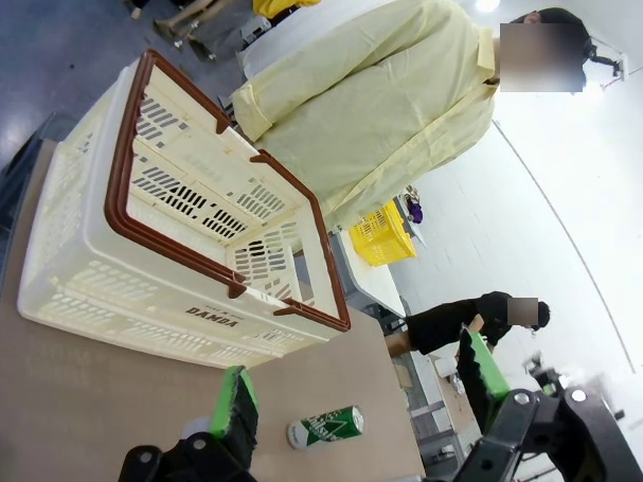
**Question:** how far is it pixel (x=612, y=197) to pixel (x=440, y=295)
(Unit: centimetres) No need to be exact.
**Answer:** 244 centimetres

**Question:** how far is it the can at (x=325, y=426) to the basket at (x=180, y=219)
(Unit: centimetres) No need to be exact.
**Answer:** 42 centimetres

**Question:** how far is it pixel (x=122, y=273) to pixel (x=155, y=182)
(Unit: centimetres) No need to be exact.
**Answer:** 27 centimetres

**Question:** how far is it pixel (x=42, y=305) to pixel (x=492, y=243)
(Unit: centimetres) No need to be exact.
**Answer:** 454 centimetres

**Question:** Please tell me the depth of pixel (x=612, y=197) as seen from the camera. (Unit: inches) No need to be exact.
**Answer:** 140 inches

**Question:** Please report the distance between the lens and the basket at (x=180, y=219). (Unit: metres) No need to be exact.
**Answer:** 0.62 metres

